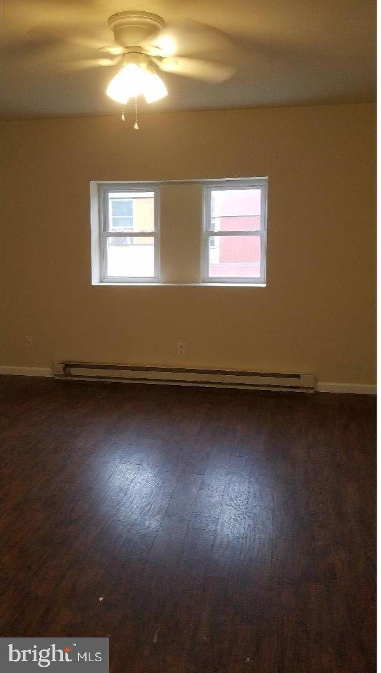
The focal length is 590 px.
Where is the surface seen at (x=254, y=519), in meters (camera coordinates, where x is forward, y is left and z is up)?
(2.98, -0.32, -0.92)

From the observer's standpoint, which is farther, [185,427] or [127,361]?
[127,361]

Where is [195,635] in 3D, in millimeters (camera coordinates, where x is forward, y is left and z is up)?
(2115, -17, -1072)

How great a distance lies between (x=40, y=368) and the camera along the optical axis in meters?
6.04

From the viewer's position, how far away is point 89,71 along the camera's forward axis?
159 inches

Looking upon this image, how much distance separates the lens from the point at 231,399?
5219 mm

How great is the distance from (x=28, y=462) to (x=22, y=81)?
8.97ft

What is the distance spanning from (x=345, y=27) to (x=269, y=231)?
227 cm

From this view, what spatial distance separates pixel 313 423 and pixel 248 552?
2.05m

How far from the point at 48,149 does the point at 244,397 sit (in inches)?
119

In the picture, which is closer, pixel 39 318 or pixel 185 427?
pixel 185 427

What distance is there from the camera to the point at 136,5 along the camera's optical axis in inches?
117

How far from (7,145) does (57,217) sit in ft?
2.81

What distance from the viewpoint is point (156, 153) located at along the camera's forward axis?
5520 mm

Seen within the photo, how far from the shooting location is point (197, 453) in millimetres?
3938

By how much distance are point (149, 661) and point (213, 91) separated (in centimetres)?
400

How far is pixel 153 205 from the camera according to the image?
5.87 meters

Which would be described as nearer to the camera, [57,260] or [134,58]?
[134,58]

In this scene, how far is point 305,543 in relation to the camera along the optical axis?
9.04ft

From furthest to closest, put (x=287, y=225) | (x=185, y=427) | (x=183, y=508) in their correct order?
1. (x=287, y=225)
2. (x=185, y=427)
3. (x=183, y=508)

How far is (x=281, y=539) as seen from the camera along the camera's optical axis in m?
2.78

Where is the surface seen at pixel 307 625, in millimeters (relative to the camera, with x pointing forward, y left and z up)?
(2174, -430, -1063)

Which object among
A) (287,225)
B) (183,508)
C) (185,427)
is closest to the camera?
(183,508)
